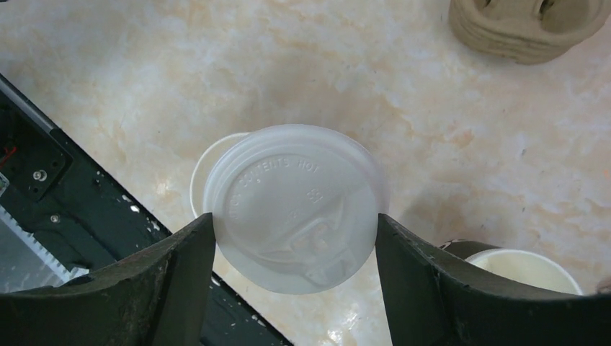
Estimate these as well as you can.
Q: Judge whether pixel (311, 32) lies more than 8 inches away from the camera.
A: Yes
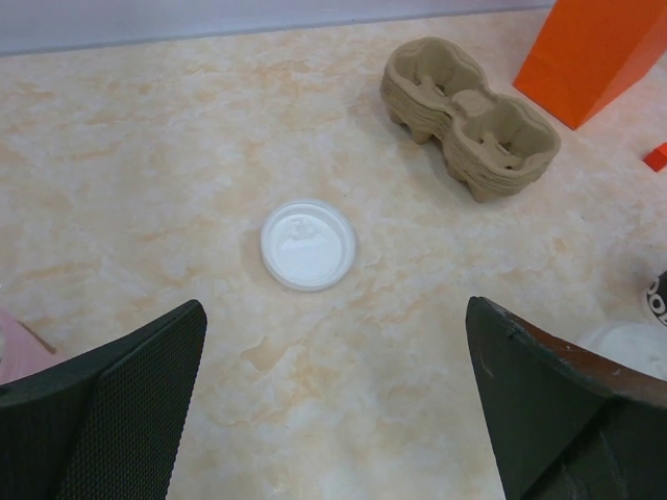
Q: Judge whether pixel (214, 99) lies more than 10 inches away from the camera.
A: Yes
